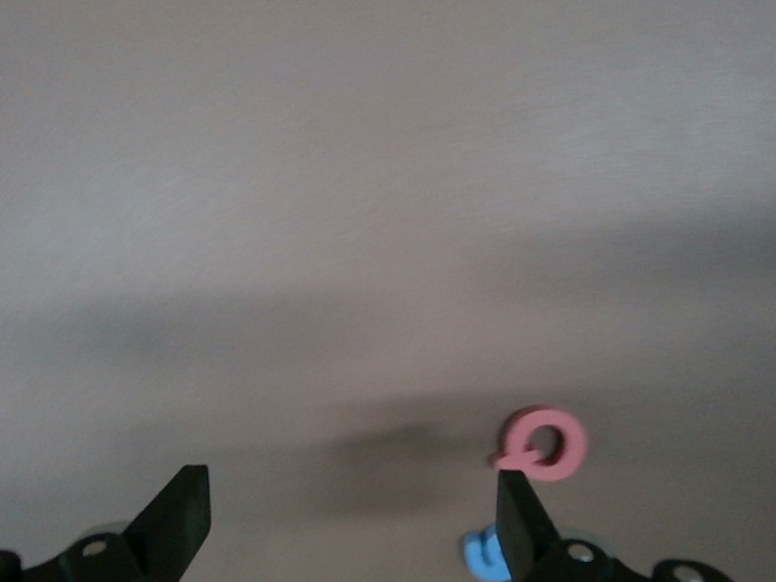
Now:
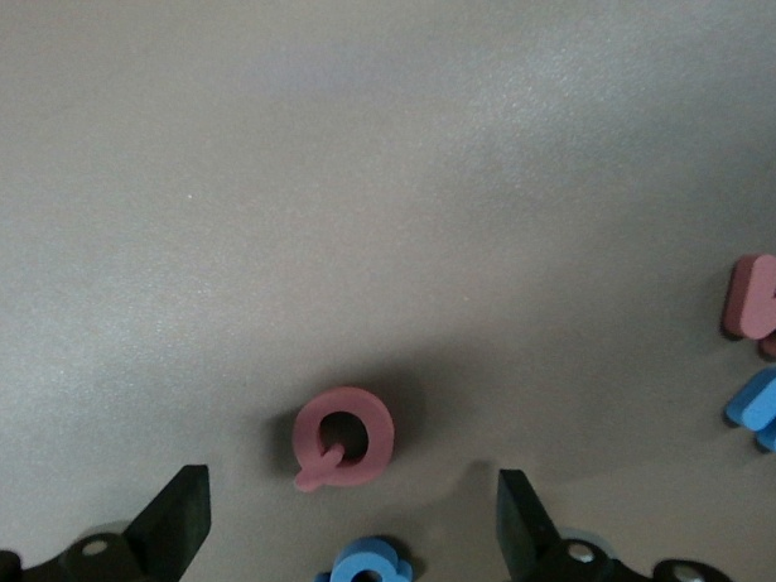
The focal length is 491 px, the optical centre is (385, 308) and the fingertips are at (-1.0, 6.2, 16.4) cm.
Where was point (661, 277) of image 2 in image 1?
out of view
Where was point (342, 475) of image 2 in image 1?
[536, 471]
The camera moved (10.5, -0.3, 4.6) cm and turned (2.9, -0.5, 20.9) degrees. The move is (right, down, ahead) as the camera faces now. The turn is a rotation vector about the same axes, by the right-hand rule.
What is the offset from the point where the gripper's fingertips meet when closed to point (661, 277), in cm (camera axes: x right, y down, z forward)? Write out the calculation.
In image 1: out of view, so can't triangulate
Depth ~ 15.3 cm
Right of the camera = (x - centre x) * depth / focal length = (661 - 385) * 15.3 / 491 = 8.6 cm
Down from the camera = (y - centre y) * depth / focal length = (277 - 308) * 15.3 / 491 = -1.0 cm
From the fingertips = (right, down, depth) - fingertips = (8.6, -1.0, 15.3) - (-1.0, 6.2, 16.4) = (9.6, -7.2, -1.1) cm
Between the fingers? no
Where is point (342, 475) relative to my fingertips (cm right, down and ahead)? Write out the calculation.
In image 1: (536, 471)
Lens distortion: small
With the camera's turn undone = (536, 471) rotated by (-2.9, 0.5, -20.9) degrees = (597, 432)
Shift in x = 597 - 342 = 255 px
Pixels from centre = 597 - 385 = 212 px
Depth = (focal length * move right - pixels from centre * move ahead) / shift = (491 * 10.5 - 212 * 4.6) / 255 = (5155.5 - 975.2) / 255 = 4180.3 / 255 = 16.4 cm
Right of the camera = (x - centre x) * depth / focal length = (342 - 385) * 16.4 / 491 = -1.4 cm
Down from the camera = (y - centre y) * depth / focal length = (475 - 308) * 16.4 / 491 = 5.6 cm
From the fingertips = (right, down, depth) - fingertips = (-1.4, 5.6, 16.4) - (-1.0, 6.2, 16.4) = (-0.4, -0.6, 0.0) cm
Between the fingers? yes
